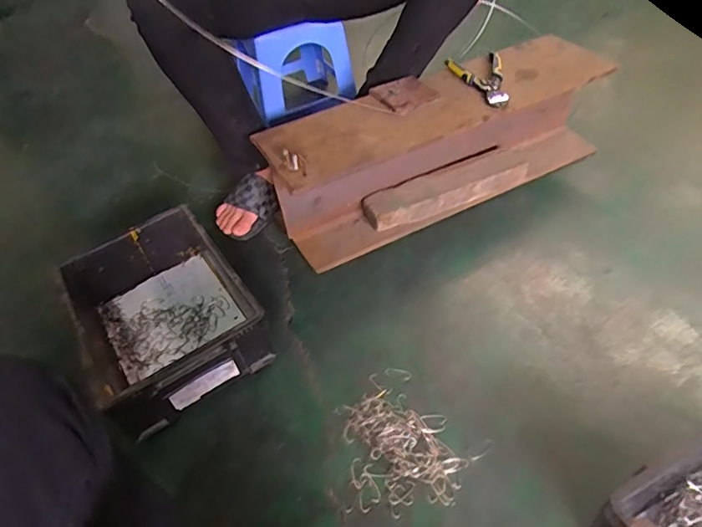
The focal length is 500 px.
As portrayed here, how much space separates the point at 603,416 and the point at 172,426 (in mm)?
623

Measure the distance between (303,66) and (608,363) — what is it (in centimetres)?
116.7

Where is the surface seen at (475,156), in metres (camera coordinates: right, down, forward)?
(0.269, -0.232, 1.082)

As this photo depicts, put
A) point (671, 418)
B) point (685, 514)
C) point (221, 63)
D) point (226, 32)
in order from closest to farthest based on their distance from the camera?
point (685, 514) → point (671, 418) → point (221, 63) → point (226, 32)

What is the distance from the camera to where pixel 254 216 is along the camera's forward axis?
1.022m

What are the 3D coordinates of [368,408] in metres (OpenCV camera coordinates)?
(0.026, 0.212, 0.731)

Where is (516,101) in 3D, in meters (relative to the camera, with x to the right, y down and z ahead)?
(0.312, -0.306, 0.946)

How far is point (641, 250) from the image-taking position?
0.903 m

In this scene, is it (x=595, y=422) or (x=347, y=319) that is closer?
(x=595, y=422)

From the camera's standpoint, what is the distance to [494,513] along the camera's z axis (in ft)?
2.076

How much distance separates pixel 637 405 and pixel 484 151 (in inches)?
23.49

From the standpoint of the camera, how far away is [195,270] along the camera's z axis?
3.164ft

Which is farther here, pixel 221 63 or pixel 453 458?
pixel 221 63

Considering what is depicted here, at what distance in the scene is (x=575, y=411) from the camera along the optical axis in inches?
28.43

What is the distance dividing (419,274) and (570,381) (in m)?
0.312

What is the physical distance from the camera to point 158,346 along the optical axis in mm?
845

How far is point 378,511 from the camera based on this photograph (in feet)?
2.105

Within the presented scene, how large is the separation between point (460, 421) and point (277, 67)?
0.890 m

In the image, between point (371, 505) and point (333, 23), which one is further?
point (333, 23)

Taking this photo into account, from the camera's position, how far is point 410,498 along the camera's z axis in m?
0.649

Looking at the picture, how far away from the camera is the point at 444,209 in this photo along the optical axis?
3.304 ft

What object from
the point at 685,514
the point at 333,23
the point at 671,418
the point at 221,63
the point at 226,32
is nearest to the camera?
the point at 685,514

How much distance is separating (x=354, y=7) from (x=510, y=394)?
3.072ft
